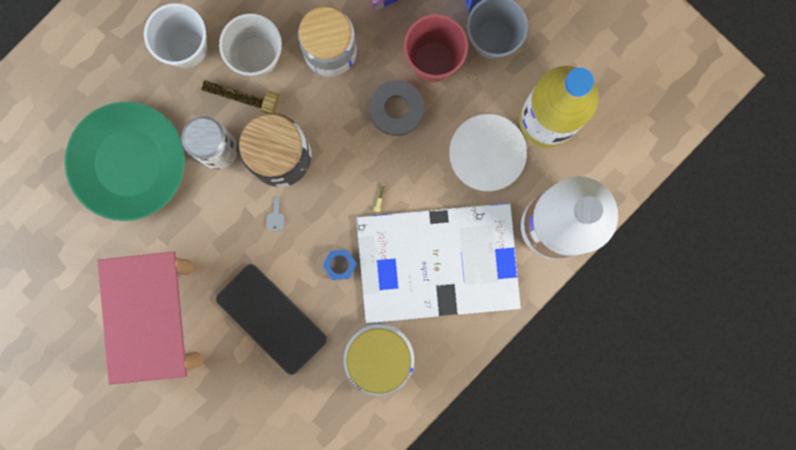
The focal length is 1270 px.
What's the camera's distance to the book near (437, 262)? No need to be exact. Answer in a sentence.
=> The book near (437, 262) sits about 1.7 meters away.
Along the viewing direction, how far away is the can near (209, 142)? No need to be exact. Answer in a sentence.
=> The can near (209, 142) sits about 1.6 meters away.
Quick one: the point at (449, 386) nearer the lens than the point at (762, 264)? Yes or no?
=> yes
